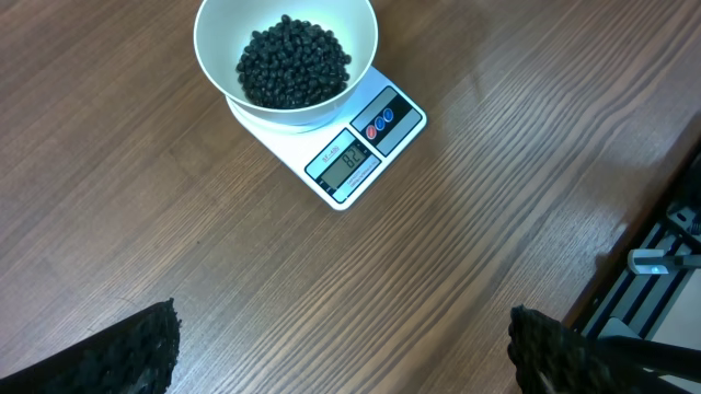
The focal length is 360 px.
Prompt: Is the white scale seen at (362,148) right of the gripper or left of it?
Response: Right.

Prompt: I'm teleoperating. How do I nudge the gripper in its own frame to get to the white bowl seen at (287,49)? In inches, please.
Response: Left by 2.7 inches / up by 1.9 inches / forward by 13.0 inches.

Prompt: The black rail seen at (625,291) is on the left or the right of the end effector?
Response: Right.

Prompt: Forward gap along the gripper's axis between gripper tips and the white scale seen at (362,148)? In inches, please.
Response: 11.8 inches.

